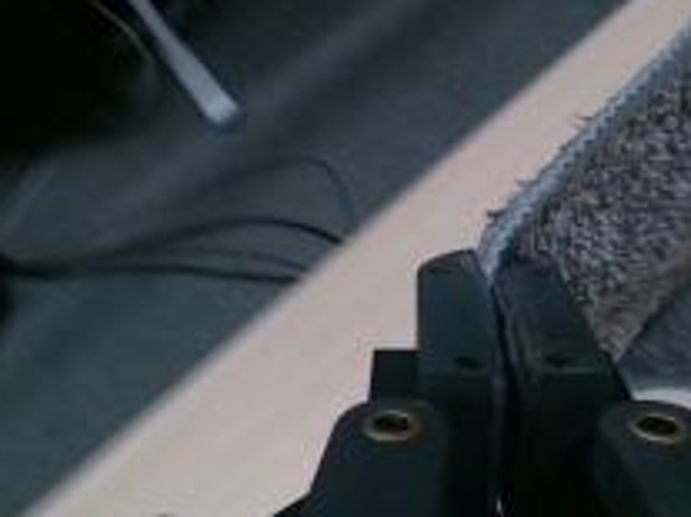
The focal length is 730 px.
The nearer to the camera, of pixel (91, 515) and pixel (305, 128), is pixel (91, 515).
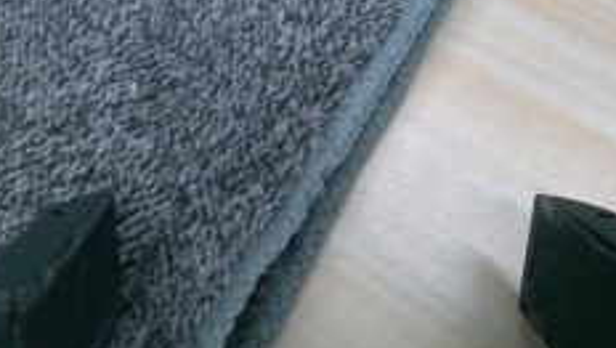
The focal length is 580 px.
The nearer to the camera, of pixel (6, 134) and pixel (3, 338), is pixel (3, 338).
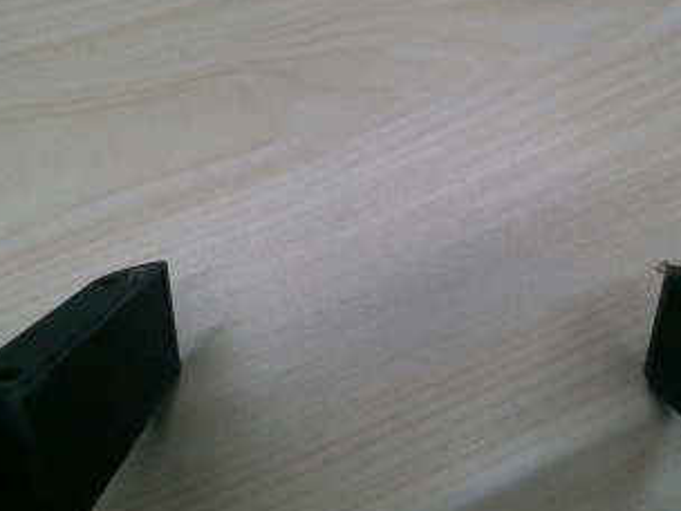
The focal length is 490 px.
The nearer to the camera, of pixel (514, 272) and pixel (511, 28), is pixel (514, 272).
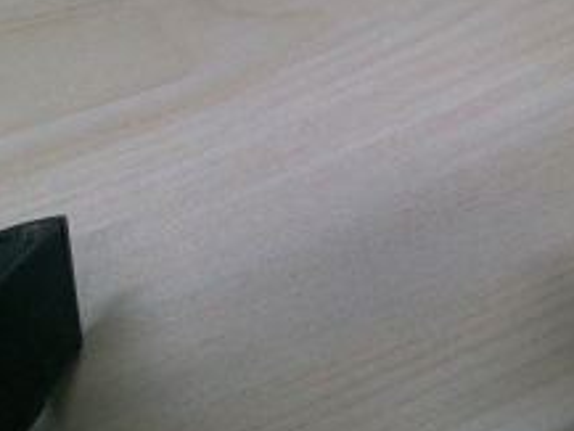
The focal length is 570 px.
The nearer to the camera, of pixel (14, 400) and pixel (88, 387), is pixel (14, 400).
